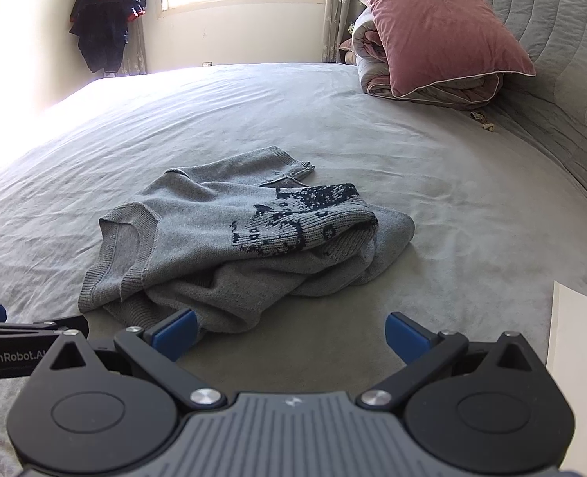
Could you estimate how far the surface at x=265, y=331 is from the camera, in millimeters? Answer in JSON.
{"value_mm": 219}
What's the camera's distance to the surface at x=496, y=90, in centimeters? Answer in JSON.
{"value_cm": 68.5}
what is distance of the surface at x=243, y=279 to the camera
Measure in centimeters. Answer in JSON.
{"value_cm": 21.1}
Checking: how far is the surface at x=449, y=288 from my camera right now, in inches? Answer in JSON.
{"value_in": 9.9}
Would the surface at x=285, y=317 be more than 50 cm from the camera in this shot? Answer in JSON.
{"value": false}
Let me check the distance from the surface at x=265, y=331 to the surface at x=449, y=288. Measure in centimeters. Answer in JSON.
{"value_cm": 17.7}
